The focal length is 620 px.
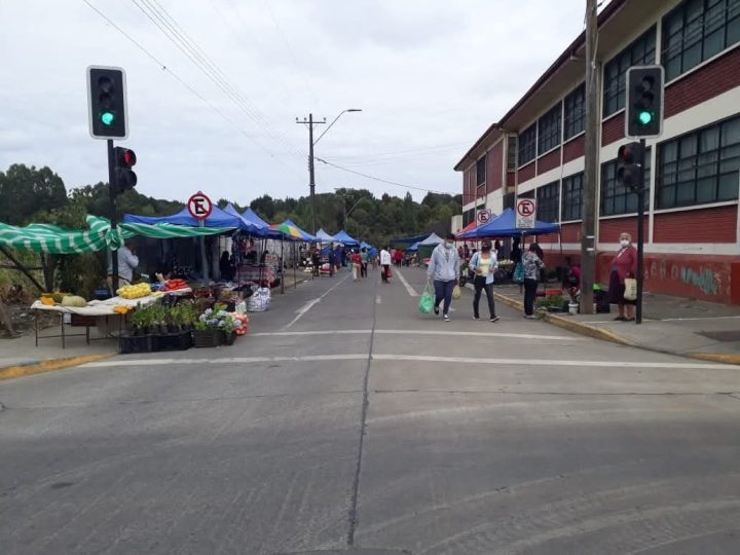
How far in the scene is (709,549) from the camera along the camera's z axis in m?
3.37

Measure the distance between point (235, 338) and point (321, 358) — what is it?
2.66 m

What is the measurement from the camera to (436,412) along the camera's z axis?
19.6ft

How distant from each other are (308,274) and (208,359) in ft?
95.6

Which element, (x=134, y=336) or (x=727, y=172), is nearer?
(x=134, y=336)

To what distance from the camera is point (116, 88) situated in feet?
34.3

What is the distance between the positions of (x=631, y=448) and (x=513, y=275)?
20.0 m

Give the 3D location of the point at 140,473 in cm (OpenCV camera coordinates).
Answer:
(-169, 144, 458)

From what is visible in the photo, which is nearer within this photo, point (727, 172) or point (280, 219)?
point (727, 172)

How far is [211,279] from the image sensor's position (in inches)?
891

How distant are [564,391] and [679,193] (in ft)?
37.1

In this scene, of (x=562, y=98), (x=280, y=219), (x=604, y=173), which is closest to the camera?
(x=604, y=173)

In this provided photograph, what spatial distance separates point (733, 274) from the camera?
42.6 feet

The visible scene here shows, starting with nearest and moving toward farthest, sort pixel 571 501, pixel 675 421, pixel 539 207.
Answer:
1. pixel 571 501
2. pixel 675 421
3. pixel 539 207

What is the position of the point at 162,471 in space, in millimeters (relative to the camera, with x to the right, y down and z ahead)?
(-1536, 1437, 4602)

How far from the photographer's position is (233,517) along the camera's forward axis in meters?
3.79

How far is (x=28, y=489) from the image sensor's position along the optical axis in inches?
171

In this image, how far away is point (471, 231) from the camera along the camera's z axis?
23562mm

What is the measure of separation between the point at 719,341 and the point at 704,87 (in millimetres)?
7863

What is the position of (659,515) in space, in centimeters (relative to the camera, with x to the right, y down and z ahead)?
(176, 144, 377)

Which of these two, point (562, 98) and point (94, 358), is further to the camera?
point (562, 98)

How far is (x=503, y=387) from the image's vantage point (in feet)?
23.0

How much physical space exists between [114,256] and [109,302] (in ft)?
3.60
